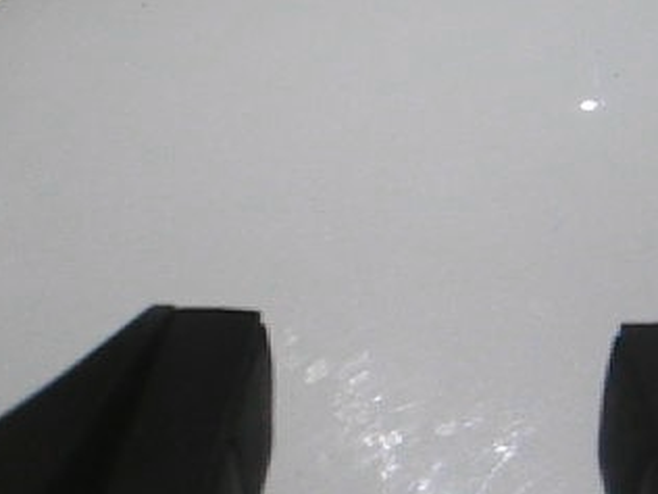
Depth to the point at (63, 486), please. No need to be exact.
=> 3 inches.
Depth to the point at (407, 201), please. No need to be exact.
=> 23 inches.
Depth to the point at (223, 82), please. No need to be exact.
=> 28 inches.
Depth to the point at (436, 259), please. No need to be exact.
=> 21 inches.
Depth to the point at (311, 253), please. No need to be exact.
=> 22 inches.
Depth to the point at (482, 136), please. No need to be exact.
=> 24 inches.
